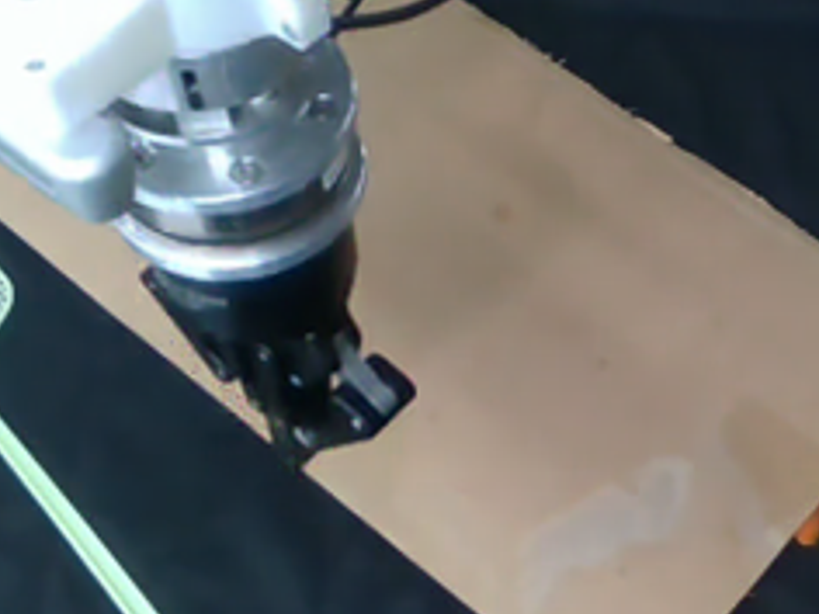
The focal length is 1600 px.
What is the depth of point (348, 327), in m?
0.584
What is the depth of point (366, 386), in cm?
58.9
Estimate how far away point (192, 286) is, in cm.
54.1
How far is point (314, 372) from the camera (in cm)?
59.0
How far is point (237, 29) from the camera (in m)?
0.462
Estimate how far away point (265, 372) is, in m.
0.597
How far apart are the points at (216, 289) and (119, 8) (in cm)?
12.2
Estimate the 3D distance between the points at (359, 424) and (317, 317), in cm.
4.7
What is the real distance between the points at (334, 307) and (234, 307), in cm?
4.0
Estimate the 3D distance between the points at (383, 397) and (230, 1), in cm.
18.8
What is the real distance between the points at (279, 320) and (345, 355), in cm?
3.9
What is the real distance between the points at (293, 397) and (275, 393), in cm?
1.2
